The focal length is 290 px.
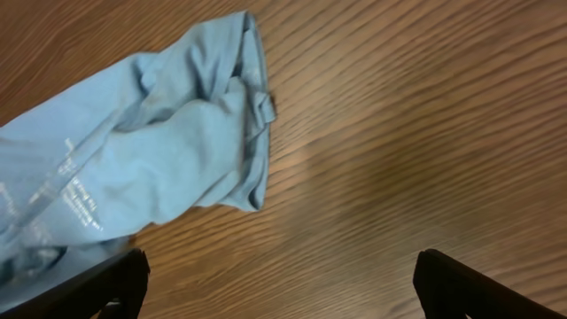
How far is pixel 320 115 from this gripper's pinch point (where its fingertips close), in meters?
0.170

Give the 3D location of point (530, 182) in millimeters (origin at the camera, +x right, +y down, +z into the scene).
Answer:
(189, 19, 216)

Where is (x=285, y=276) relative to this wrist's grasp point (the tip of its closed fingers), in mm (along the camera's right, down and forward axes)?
(5, 78, 179)

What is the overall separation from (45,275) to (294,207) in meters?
0.309

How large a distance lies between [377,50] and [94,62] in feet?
0.903

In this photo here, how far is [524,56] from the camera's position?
20.6 centimetres

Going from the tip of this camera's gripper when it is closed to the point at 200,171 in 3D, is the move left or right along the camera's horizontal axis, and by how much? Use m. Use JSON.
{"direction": "left", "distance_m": 0.071}

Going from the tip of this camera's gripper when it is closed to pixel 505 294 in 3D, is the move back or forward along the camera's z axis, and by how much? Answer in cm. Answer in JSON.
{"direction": "back", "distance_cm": 3.2}

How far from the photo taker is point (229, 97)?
25.3 cm

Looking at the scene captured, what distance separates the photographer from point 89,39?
0.946 ft

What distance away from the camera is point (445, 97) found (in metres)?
0.222

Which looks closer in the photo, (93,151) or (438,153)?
(438,153)

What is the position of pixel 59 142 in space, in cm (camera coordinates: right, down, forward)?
(-24.5, -1.8, 31.5)

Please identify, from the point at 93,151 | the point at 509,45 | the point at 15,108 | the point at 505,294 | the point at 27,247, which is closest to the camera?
the point at 505,294

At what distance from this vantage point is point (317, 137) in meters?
0.249

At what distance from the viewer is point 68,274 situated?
1.063 ft

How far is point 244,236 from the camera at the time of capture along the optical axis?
0.278 m

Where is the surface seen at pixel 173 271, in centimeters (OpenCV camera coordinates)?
(-11.4, 12.0, 30.3)

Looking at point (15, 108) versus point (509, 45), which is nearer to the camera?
point (509, 45)

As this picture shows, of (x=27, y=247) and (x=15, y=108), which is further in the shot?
(x=27, y=247)

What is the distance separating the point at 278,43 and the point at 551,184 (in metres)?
0.238

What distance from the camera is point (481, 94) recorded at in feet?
0.707

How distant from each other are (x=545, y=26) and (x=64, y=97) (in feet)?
1.412

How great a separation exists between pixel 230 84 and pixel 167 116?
0.073 meters

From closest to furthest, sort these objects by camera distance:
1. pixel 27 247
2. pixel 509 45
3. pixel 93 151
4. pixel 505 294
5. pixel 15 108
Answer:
pixel 505 294
pixel 509 45
pixel 93 151
pixel 15 108
pixel 27 247

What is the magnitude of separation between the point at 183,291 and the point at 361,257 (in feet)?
0.619

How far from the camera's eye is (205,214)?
0.934 ft
